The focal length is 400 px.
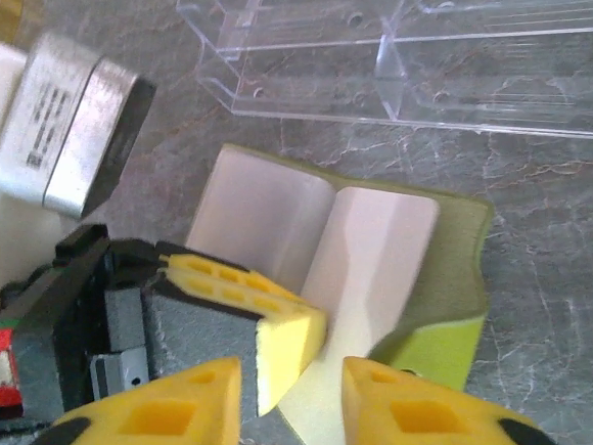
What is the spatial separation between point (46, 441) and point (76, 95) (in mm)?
77

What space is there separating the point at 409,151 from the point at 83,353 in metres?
0.141

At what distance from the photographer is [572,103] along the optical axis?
0.468 ft

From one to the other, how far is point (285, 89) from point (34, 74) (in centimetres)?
13.5

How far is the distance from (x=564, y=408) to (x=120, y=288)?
0.146m

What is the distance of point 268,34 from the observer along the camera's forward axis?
204 mm

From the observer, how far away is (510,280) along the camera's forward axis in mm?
144

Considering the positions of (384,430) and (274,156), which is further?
(274,156)

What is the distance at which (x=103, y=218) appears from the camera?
278mm

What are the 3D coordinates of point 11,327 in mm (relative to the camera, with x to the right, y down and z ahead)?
(-64, 24, 88)

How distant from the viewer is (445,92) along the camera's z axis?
167 mm

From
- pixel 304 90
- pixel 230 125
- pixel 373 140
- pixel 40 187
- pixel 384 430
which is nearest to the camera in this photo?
pixel 384 430

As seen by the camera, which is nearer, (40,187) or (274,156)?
(40,187)

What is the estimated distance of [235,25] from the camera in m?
0.212

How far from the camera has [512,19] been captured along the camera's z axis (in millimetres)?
156

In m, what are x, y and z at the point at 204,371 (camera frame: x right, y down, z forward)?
(-0.019, 0.031, 0.081)

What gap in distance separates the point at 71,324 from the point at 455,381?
0.115 m

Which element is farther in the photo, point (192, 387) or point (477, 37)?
point (477, 37)

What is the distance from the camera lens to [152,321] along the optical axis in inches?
4.53

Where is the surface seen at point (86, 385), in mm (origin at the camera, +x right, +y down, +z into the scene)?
(-58, 45, 109)

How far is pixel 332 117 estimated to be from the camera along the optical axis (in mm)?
193

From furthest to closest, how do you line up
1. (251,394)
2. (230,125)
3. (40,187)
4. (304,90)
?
1. (230,125)
2. (304,90)
3. (251,394)
4. (40,187)

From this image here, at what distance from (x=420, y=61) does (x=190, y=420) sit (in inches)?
6.58
